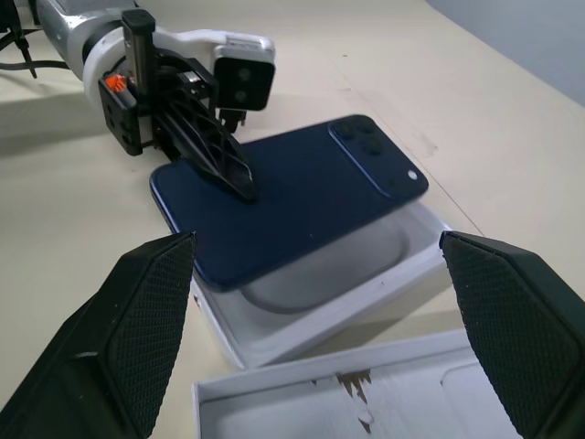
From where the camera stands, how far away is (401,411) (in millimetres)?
185

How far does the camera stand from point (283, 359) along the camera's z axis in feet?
0.634

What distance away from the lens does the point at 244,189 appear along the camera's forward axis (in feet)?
0.603

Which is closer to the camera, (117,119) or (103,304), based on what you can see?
(103,304)

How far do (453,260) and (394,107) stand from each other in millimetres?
373

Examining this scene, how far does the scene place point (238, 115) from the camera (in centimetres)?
27.1

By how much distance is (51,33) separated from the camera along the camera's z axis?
0.231m

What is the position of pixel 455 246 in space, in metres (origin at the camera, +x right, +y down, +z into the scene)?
(0.044, 0.007, 0.094)

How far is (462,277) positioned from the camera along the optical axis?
91 mm

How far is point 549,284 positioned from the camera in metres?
0.067

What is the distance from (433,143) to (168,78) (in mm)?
291

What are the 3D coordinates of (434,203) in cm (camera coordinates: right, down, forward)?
(12.8, -1.4, 31.5)

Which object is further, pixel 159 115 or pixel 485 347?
pixel 159 115

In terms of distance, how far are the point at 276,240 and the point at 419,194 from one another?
107mm

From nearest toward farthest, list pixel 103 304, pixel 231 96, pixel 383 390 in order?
pixel 103 304
pixel 383 390
pixel 231 96

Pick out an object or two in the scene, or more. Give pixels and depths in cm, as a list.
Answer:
- white insert (366, 265): 24.3 cm

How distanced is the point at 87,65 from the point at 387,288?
224mm

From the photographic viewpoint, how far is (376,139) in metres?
0.247
